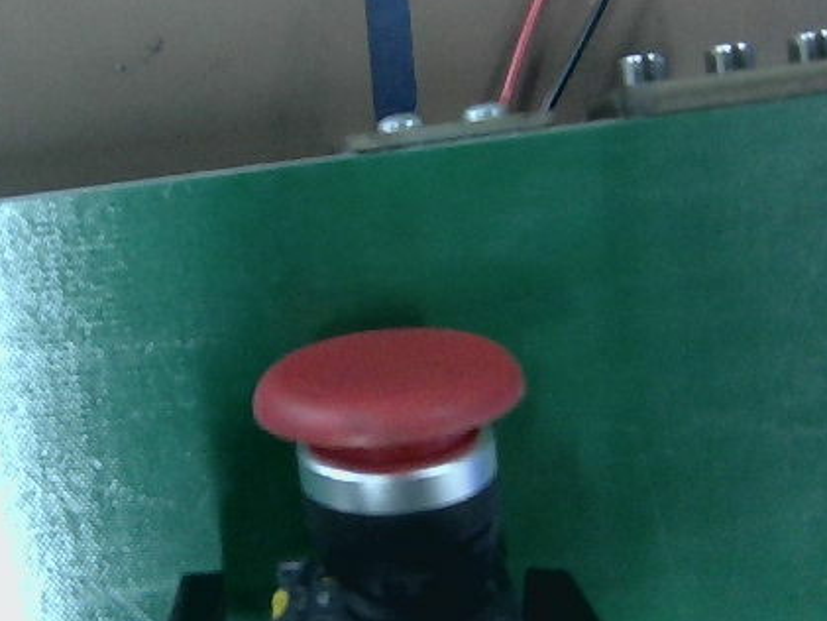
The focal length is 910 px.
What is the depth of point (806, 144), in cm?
14.7
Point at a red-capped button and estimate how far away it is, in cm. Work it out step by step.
Position in the image: (385, 399)
Edges: (254, 399), (519, 399)
Apparent span = 519 - 254 = 265 px
Physical span ≈ 4.0 cm
Distance from the camera = focal length × physical span / apparent span = 910 × 4.0 / 265 = 13.7 cm
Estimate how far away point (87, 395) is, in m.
0.157
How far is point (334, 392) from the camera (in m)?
0.136
